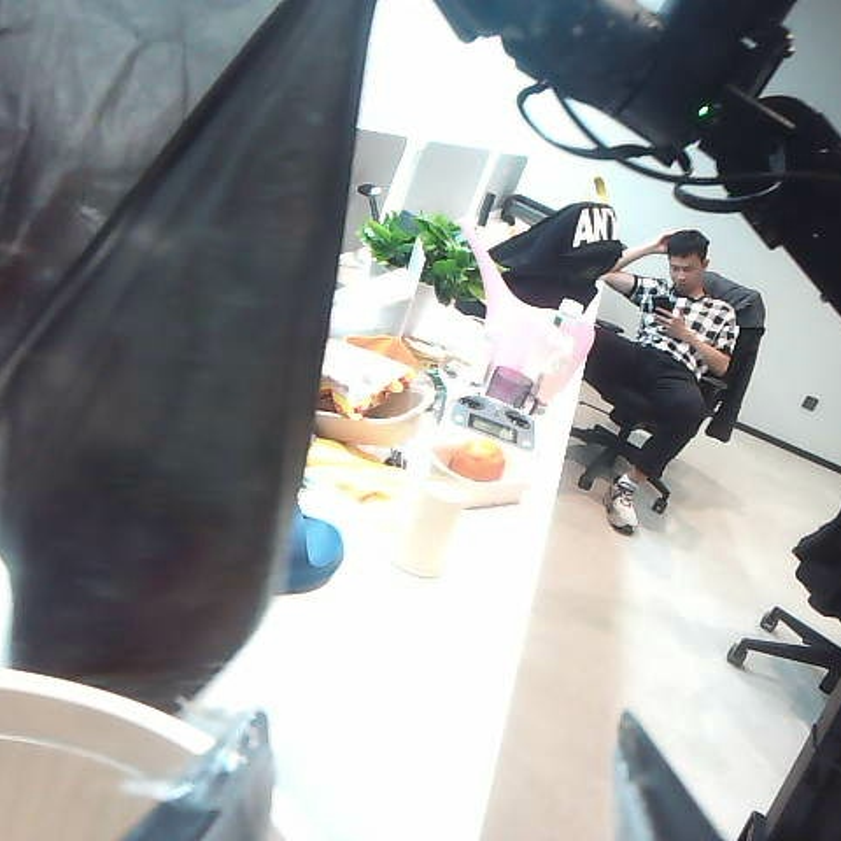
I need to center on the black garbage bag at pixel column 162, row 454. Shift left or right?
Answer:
Left, as far as I can tell.
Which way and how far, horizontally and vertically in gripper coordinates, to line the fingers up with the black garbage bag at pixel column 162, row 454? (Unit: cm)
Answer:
The gripper should go 15.9 centimeters to the left and 11.4 centimeters down.
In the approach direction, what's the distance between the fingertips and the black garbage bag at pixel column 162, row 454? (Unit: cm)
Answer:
25.2 centimeters from the fingertips.
